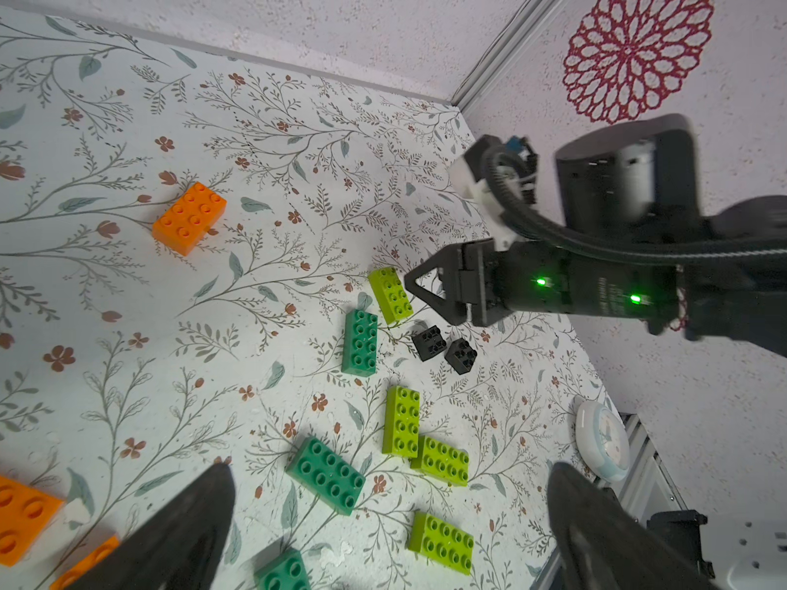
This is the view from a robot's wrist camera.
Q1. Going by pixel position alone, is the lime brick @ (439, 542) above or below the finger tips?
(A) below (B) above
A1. A

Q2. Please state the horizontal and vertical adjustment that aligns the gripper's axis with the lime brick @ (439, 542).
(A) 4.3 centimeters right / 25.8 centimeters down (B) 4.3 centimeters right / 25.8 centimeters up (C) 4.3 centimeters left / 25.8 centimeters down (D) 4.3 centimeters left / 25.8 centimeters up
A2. A

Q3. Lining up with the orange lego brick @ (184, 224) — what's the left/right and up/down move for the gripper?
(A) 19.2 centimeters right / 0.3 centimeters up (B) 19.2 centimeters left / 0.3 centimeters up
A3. B

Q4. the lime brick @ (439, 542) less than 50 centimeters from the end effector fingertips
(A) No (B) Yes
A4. B

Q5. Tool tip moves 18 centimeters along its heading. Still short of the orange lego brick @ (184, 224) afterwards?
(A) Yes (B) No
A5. A

